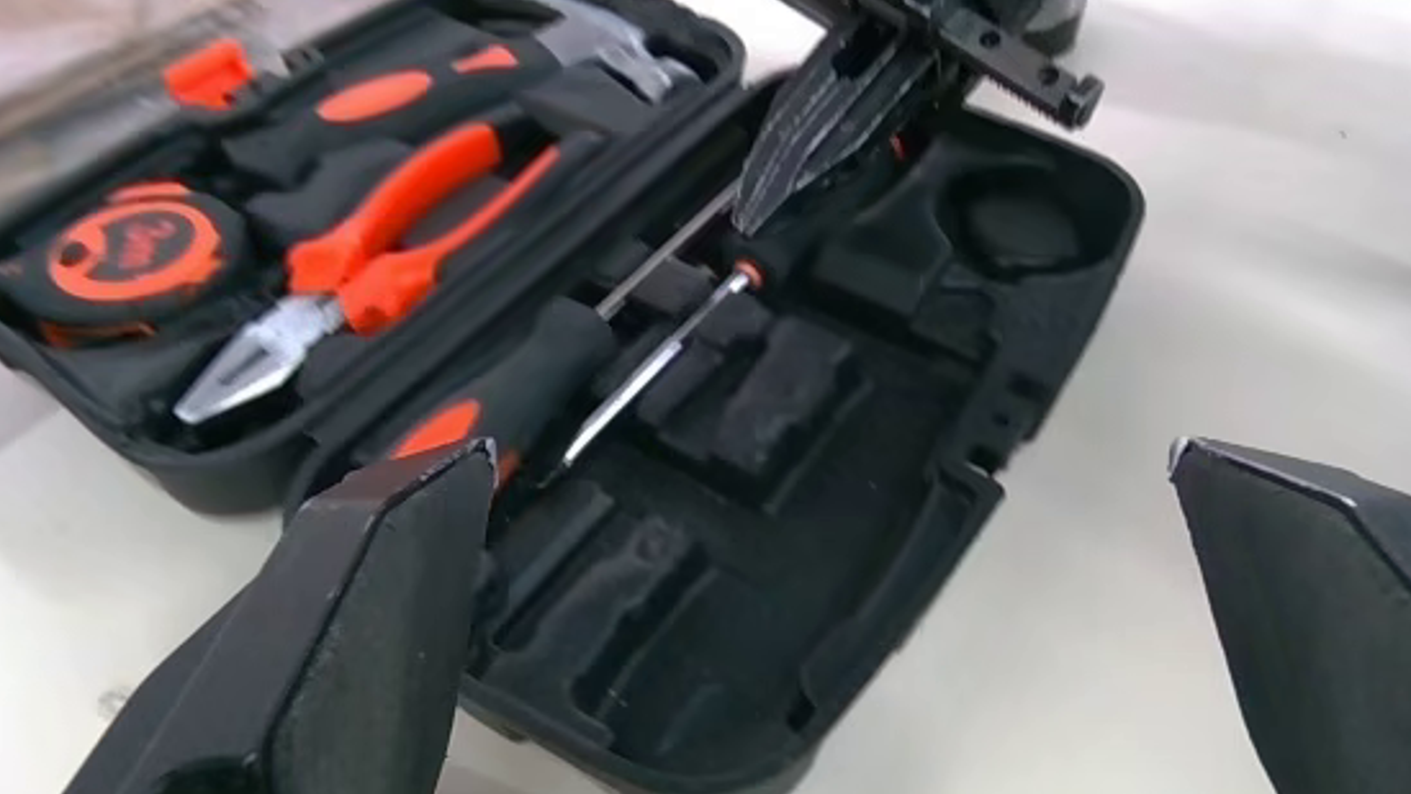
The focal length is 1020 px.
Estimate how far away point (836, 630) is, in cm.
22.2
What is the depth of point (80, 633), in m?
0.24
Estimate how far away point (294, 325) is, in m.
0.28
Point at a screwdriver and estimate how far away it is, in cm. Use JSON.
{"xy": [530, 386], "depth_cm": 26.2}
